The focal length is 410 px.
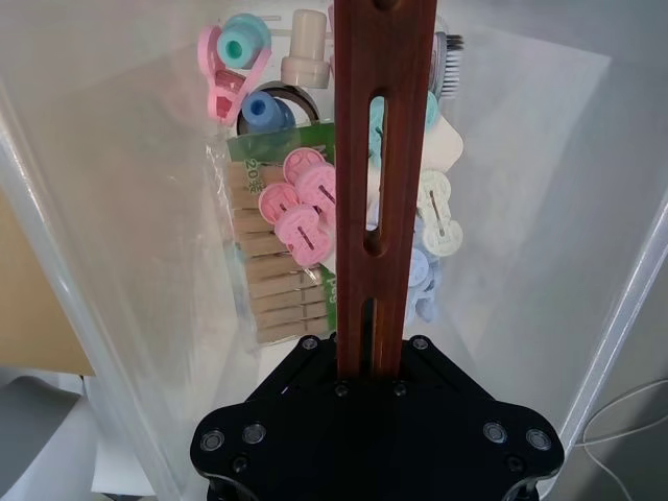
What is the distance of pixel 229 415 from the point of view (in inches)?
4.54

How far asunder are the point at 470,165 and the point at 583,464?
137.0 cm

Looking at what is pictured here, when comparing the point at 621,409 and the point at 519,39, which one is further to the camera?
the point at 621,409

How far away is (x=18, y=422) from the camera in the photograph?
46.5cm

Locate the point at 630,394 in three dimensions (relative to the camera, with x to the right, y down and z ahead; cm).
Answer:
(84.0, 40.2, 114.0)

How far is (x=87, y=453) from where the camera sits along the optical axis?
541 mm

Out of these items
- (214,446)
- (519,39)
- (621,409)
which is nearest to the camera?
(214,446)

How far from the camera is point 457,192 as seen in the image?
1.156 feet

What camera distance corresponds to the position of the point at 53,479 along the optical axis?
1.575 feet

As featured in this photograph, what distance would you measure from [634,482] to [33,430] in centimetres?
162.9

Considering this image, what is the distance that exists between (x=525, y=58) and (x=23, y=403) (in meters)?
0.636

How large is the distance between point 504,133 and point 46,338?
0.507 meters

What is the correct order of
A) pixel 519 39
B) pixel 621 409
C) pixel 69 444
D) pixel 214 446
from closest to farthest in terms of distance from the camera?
1. pixel 214 446
2. pixel 519 39
3. pixel 69 444
4. pixel 621 409

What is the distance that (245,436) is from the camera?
0.109 m

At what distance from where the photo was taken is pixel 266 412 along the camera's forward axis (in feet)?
0.380

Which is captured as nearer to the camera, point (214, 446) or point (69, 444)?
point (214, 446)

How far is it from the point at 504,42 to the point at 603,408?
1248mm

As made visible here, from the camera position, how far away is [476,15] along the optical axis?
0.979 feet

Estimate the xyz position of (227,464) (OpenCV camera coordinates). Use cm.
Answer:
(-2.6, 5.4, 10.2)

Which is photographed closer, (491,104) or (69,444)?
(491,104)

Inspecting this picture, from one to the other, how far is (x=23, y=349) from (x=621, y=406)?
1.411m

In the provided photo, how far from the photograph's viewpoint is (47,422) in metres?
0.476

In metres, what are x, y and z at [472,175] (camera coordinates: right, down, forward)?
(0.119, -0.064, 0.347)
